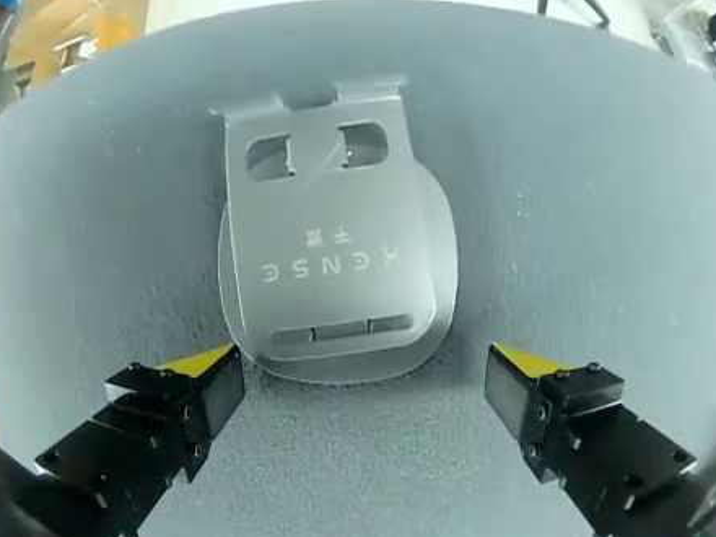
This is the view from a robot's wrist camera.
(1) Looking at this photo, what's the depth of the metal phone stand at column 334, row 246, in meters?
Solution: Around 0.102 meters.
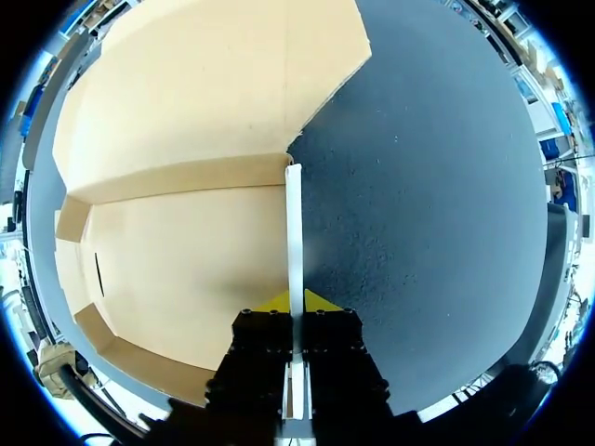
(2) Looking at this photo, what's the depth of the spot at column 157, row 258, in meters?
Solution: Around 0.102 meters.
